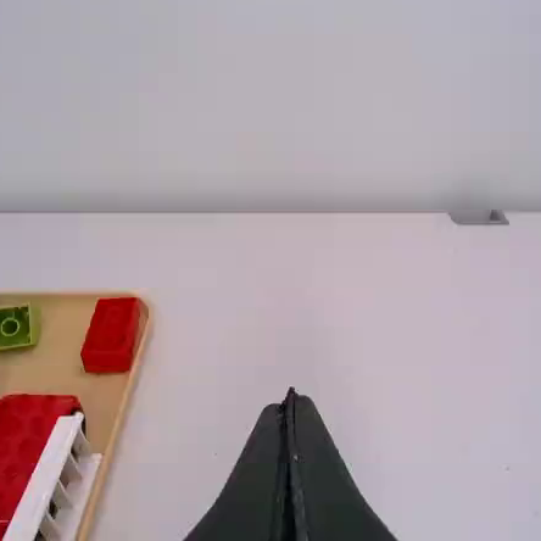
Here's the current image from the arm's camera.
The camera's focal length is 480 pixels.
What's the spacing between the jaw tips and the tan tray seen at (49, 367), in centimetres? No need to be exact. Write numbers in words.
Answer:
Thirty-two centimetres
how far to the block seen at (109, 346) from the fingertips
I need it in centimetres. No need to be exact. Write numbers in words.
Answer:
Twenty-eight centimetres
